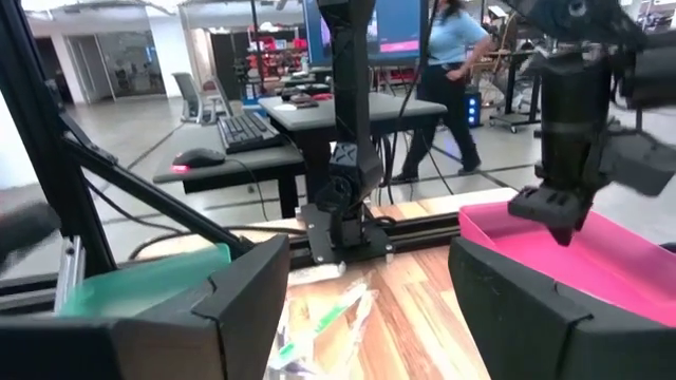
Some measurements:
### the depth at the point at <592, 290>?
442 mm

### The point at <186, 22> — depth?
4368 mm

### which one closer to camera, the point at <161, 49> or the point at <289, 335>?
the point at <289, 335>

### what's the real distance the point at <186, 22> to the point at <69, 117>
4761 mm

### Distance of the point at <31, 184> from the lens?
3278 mm

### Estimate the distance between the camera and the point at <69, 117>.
408 mm

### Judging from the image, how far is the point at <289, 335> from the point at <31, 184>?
4096 mm

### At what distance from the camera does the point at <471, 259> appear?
91 mm

